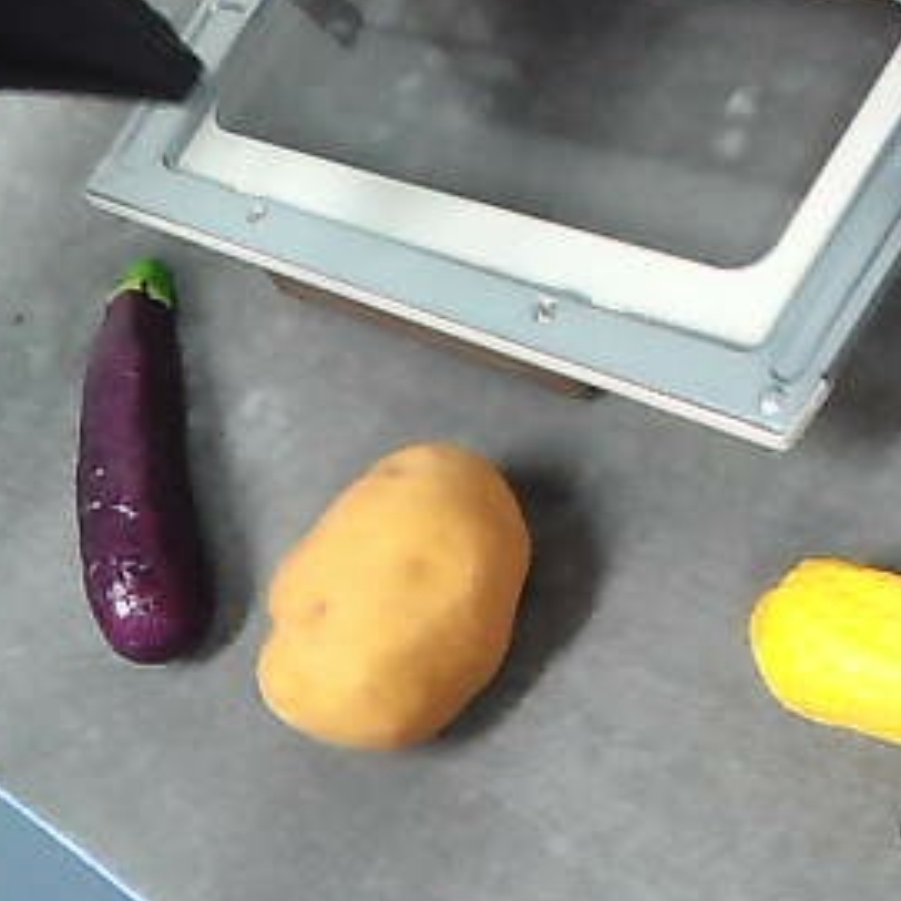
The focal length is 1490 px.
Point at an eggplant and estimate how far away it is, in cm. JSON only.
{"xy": [144, 556], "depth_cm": 47.0}
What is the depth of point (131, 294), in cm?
53.5
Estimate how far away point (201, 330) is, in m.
0.541
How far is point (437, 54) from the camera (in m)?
0.534
